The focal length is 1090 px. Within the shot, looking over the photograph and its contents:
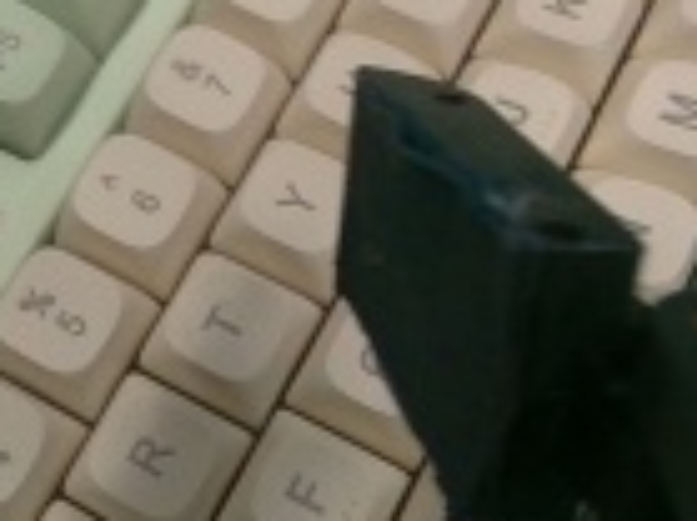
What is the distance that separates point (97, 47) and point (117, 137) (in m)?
0.019

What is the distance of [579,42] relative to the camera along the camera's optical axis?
0.154 meters

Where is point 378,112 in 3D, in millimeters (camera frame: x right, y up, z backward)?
(2, 14, -104)

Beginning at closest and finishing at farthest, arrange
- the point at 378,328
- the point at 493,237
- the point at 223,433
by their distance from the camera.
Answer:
1. the point at 493,237
2. the point at 378,328
3. the point at 223,433

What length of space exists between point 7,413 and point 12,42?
0.171ft

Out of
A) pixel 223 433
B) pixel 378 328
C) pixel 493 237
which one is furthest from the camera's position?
pixel 223 433

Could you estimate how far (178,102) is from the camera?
0.145 m

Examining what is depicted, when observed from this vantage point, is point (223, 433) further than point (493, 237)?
Yes

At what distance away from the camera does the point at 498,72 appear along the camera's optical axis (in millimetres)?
152

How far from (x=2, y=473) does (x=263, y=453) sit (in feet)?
0.104

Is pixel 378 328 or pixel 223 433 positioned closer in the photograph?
pixel 378 328

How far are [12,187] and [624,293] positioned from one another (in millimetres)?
91

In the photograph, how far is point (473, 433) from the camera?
0.088 metres

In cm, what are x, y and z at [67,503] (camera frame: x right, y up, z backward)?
(-3.4, -3.0, -12.9)

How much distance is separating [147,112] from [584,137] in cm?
5.8

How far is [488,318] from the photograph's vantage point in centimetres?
8.5

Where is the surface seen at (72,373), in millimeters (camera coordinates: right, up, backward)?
(-34, -14, -131)

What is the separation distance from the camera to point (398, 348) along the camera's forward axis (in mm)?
101

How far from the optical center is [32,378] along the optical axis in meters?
0.133

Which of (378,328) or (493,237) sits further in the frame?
(378,328)

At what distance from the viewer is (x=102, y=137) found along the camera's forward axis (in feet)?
0.486

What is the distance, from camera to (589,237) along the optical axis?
8.3 cm

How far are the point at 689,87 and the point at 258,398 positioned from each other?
0.068 metres
